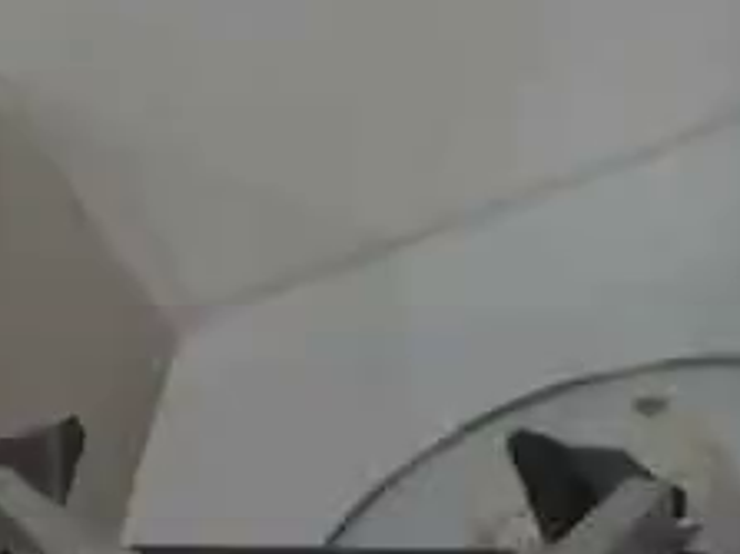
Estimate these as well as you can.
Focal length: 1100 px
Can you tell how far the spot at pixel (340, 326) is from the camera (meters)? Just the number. 0.668
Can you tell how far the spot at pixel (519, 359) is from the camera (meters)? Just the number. 0.562
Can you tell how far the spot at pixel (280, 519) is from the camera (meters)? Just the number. 0.525
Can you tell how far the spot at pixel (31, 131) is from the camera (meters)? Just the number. 0.693
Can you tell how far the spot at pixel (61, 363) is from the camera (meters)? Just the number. 0.776
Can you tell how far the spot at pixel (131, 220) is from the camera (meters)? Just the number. 0.725
